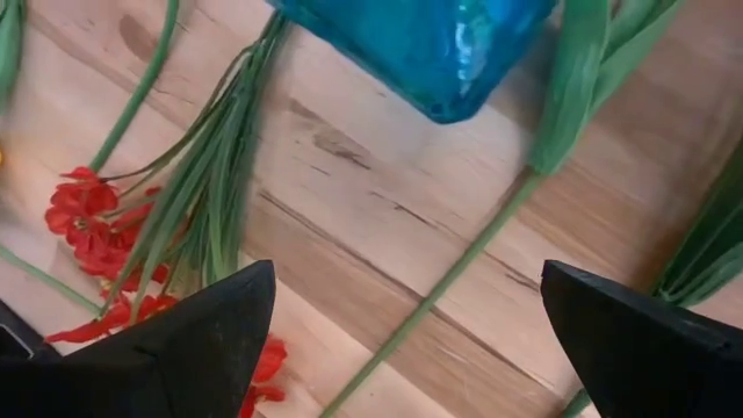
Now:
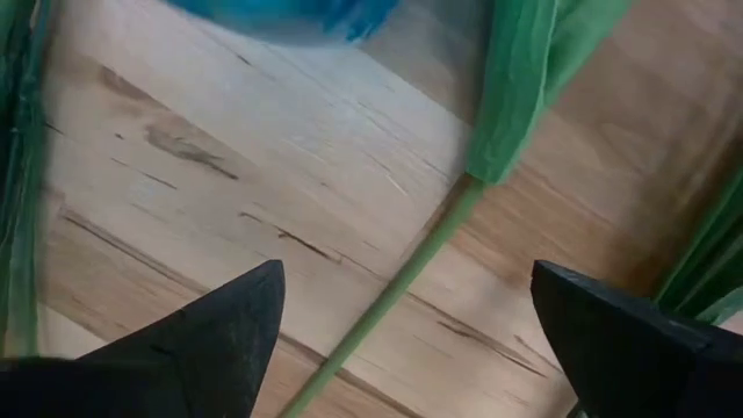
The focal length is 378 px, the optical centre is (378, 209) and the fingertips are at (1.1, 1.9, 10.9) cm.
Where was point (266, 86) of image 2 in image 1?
[394, 110]
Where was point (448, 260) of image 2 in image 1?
[514, 228]
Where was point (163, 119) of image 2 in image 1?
[326, 130]
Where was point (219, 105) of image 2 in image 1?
[363, 121]
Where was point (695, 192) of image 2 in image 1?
[713, 180]
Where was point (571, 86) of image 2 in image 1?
[607, 106]
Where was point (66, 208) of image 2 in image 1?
[262, 188]
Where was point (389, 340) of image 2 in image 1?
[470, 287]
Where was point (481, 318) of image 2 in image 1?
[537, 273]
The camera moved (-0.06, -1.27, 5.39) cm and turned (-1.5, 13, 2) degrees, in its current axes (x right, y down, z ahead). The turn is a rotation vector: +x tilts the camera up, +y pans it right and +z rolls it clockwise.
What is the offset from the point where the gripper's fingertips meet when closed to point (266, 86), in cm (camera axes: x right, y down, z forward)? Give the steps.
Match in image 1: (394, 110)
Lens distortion: small
Corrected for the turn = (394, 110) rotated by (1.5, -13, -2) degrees = (303, 98)
Parallax in x = 303 − 266 = 37 px
Pixels from centre = 303 − 378 = -75 px
Depth = (focal length × move right − pixels from centre × move ahead) ÷ parallax = (378 × (-0.06) − (-75) × 5.39) ÷ 37 = (-22.68 − (-404.25)) ÷ 37 = 381.57 ÷ 37 = 10.3 cm
Right of the camera = (x − centre x) × depth ÷ focal length = (266 − 378) × 10.3 ÷ 378 = -3.1 cm
Down from the camera = (y − centre y) × depth ÷ focal length = (86 − 209) × 10.3 ÷ 378 = -3.4 cm
From the fingertips = (right, down, depth) − fingertips = (-3.1, -3.4, 10.3) − (1.1, 1.9, 10.9) = (-4.2, -5.3, -0.6) cm
Is that point where the fingertips would close? no
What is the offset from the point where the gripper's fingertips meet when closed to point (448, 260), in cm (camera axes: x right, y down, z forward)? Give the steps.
Match in image 1: (514, 228)
Lens distortion: small
Corrected for the turn = (514, 228) rotated by (1.5, -13, -2) degrees = (423, 214)
Parallax in y = 214 − 260 = -46 px
Pixels from centre = 214 − 209 = 5 px
Depth = (focal length × move down − pixels from centre × move ahead) ÷ parallax = (378 × (-1.27) − 5 × 5.39) ÷ (-46) = (-480.06 − 26.95) ÷ (-46) = -507.01 ÷ (-46) = 11.0 cm
Right of the camera = (x − centre x) × depth ÷ focal length = (448 − 378) × 11.0 ÷ 378 = 2.0 cm
Down from the camera = (y − centre y) × depth ÷ focal length = (260 − 209) × 11.0 ÷ 378 = 1.5 cm
From the fingertips = (right, down, depth) − fingertips = (2.0, 1.5, 11.0) − (1.1, 1.9, 10.9) = (0.9, -0.4, 0.1) cm
Is that point where the fingertips would close? yes
